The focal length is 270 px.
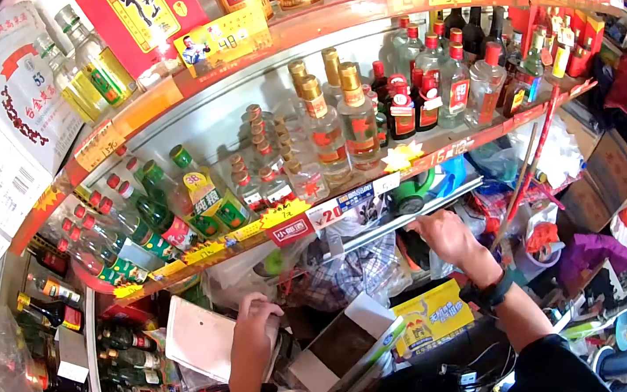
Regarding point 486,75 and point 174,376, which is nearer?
point 486,75

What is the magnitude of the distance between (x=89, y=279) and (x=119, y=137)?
35.24 inches

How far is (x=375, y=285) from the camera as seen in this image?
0.998 meters

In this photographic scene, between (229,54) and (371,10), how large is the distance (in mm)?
189

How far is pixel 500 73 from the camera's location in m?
0.479

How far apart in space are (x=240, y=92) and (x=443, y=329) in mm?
1341

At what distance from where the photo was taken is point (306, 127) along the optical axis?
0.539m

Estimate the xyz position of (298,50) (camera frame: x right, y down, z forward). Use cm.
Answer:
(-4.0, -37.7, 63.0)

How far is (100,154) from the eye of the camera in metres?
0.305

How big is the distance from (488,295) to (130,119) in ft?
1.953

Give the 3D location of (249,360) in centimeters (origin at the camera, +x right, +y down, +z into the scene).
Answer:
(-10.4, 25.8, 36.4)

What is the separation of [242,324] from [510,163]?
104.9 cm

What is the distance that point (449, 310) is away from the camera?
46.25 inches

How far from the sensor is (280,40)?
11.60 inches

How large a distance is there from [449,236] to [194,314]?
76.6 centimetres

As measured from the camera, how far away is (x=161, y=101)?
0.292 metres

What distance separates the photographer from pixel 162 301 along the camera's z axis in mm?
1090

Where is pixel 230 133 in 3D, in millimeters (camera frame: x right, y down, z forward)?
(-243, -187, 759)

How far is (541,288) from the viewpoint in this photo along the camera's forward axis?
1.067 m
